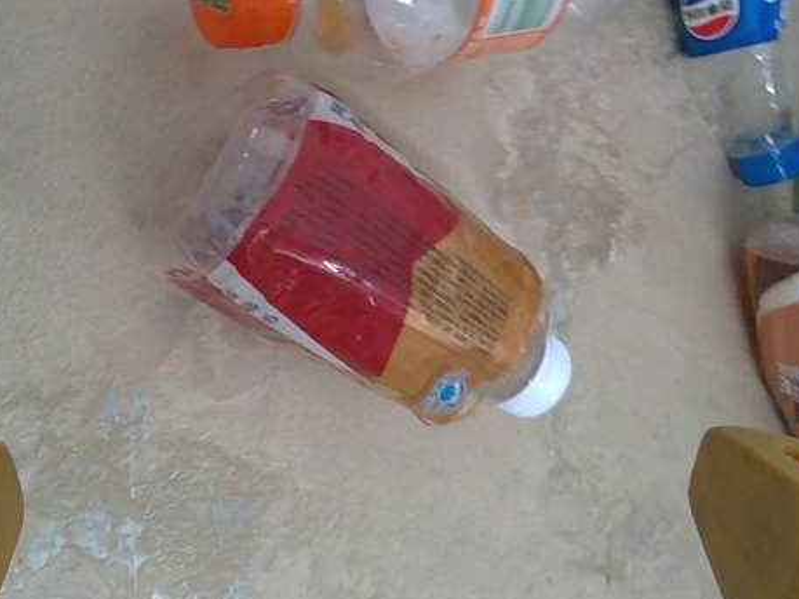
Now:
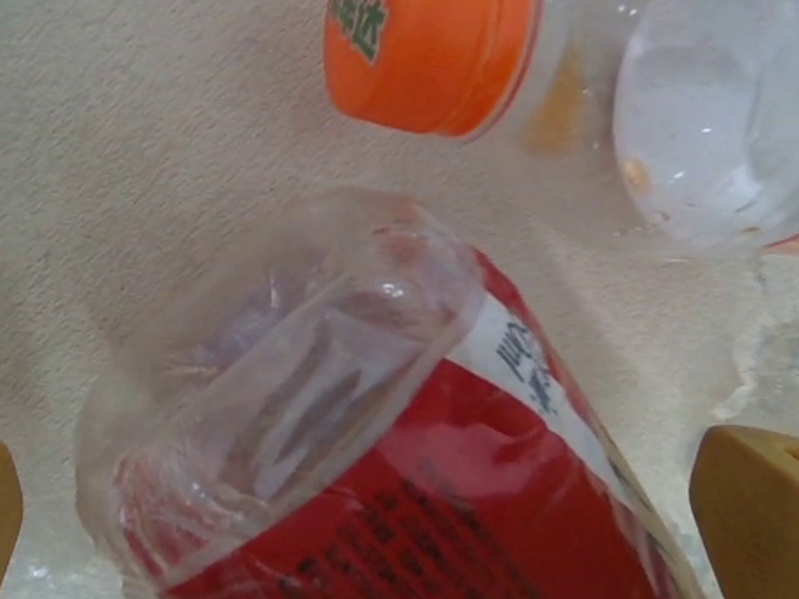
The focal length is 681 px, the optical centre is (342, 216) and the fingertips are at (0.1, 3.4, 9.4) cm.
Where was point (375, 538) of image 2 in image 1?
[308, 200]
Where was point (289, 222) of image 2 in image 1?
[209, 125]
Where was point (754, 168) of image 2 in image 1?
[431, 7]
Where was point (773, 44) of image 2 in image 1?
out of view
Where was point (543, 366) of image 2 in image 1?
[356, 117]
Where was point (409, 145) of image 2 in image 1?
[259, 63]
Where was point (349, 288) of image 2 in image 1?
[255, 108]
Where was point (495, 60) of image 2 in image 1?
out of view
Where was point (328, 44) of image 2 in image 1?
[198, 16]
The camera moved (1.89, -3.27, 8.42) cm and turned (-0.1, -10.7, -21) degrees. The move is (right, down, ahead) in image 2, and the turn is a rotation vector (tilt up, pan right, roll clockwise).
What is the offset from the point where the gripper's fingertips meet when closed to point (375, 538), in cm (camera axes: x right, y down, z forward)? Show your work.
In image 1: (308, 200)
Lens distortion: small
Corrected for the turn = (308, 200) rotated by (0.1, 10.7, 21) degrees = (441, 211)
Parallax in y = 211 - 538 = -327 px
Pixels from centre = 211 - 216 = -5 px
Depth = (focal length * move down - pixels from centre * move ahead) / parallax = (681 * (-3.27) - (-5) * 8.42) / (-327) = (-2226.87 - (-42.1)) / (-327) = -2184.77 / (-327) = 6.7 cm
Right of the camera = (x - centre x) * depth / focal length = (375 - 342) * 6.7 / 681 = 0.3 cm
Down from the camera = (y - centre y) * depth / focal length = (538 - 216) * 6.7 / 681 = 3.2 cm
From the fingertips = (right, down, depth) - fingertips = (0.3, 3.2, 6.7) - (0.1, 3.4, 9.4) = (0.2, -0.2, -2.7) cm
Is that point where the fingertips would close? maybe
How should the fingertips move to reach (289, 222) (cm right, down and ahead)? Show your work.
In image 1: (209, 125)
Lens distortion: small
Corrected for the turn = (209, 125) rotated by (0.1, 10.7, 21) degrees = (376, 107)
Parallax in y = 107 - 222 = -115 px
Pixels from centre = 107 - 216 = -109 px
Depth = (focal length * move down - pixels from centre * move ahead) / parallax = (681 * (-3.27) - (-109) * 8.42) / (-115) = (-2226.87 - (-917.78)) / (-115) = -1309.09 / (-115) = 11.4 cm
Right of the camera = (x - centre x) * depth / focal length = (289 - 342) * 11.4 / 681 = -0.9 cm
Down from the camera = (y - centre y) * depth / focal length = (222 - 216) * 11.4 / 681 = 0.1 cm
From the fingertips = (right, down, depth) - fingertips = (-0.9, 0.1, 11.4) - (0.1, 3.4, 9.4) = (-1.0, -3.3, 2.0) cm
Is that point where the fingertips would close? no
